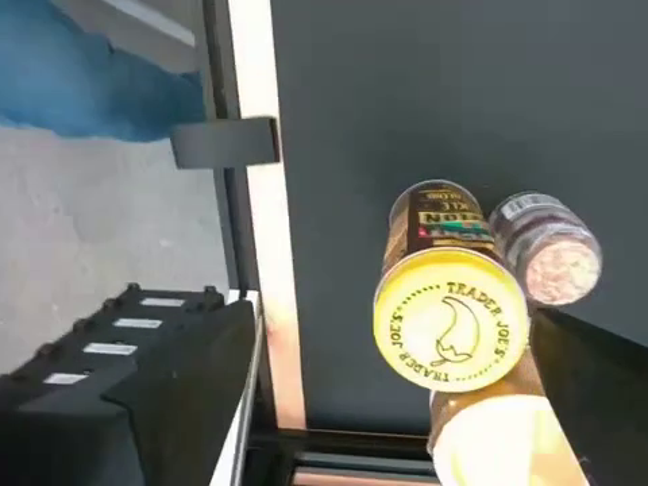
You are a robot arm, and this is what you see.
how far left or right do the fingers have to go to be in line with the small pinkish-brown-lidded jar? Right: 2.7 inches.
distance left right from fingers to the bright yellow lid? Right: 0.8 inches.
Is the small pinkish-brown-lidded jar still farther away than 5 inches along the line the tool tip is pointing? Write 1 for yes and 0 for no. 0
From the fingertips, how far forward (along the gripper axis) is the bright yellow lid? 1.1 inches.
